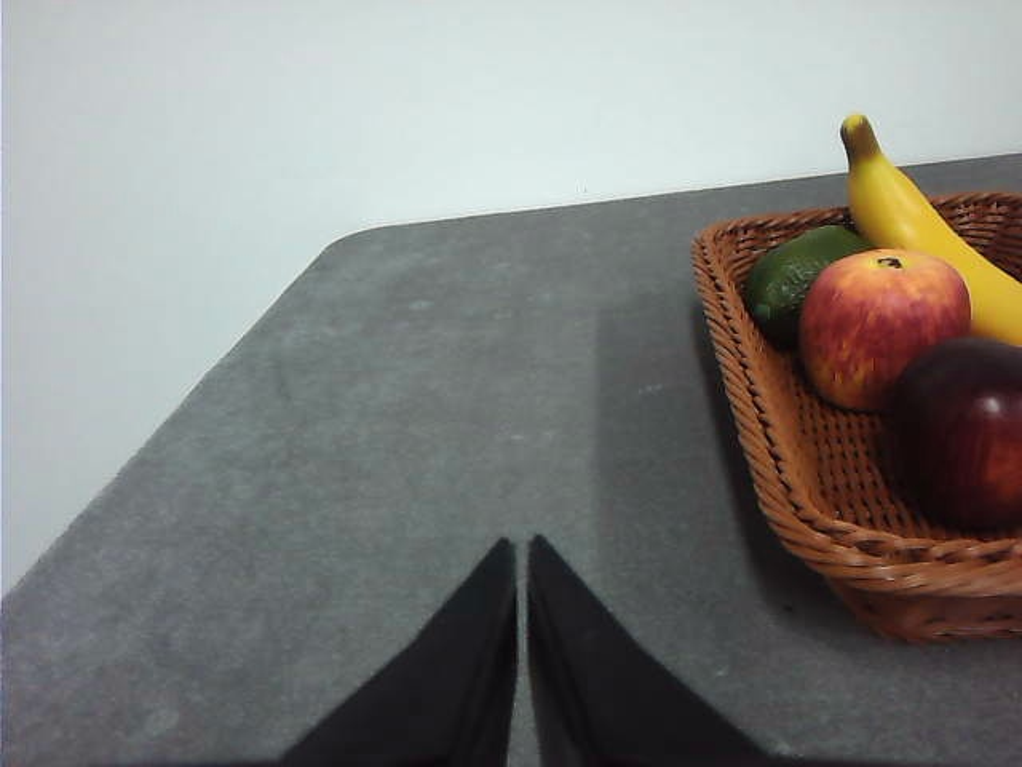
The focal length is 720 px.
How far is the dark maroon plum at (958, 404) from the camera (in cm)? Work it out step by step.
Real size ≈ 6.9 cm
Edges: (958, 339), (958, 526)
Size in the image = 526 - 339 = 187 px
Distance from the camera = focal length × real size / size in the image = 720 × 6.9 / 187 = 26.6 cm
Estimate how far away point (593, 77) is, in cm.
66.8
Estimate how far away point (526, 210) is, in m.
0.740
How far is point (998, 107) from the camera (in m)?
0.655
